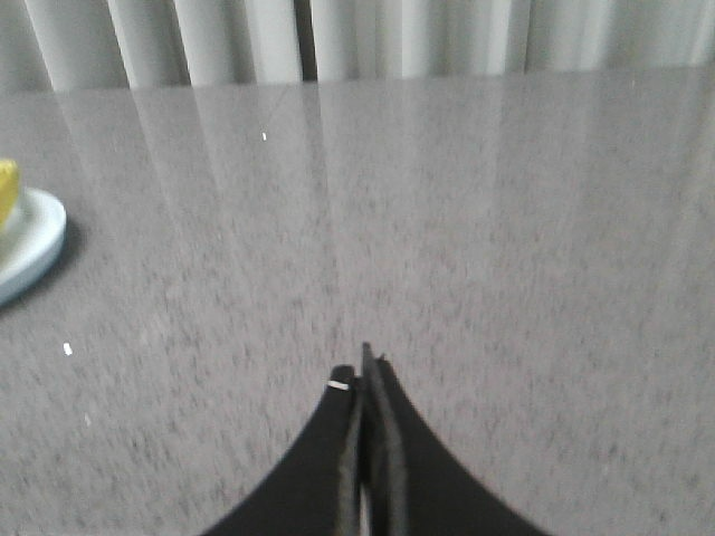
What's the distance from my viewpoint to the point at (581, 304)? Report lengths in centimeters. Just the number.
30.7
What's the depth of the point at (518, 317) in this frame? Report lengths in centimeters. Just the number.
30.1
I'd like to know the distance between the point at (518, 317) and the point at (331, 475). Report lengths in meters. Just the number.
0.246
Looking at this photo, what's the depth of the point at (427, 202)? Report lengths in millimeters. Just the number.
421
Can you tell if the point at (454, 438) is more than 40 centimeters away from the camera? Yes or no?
no
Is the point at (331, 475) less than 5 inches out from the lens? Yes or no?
yes
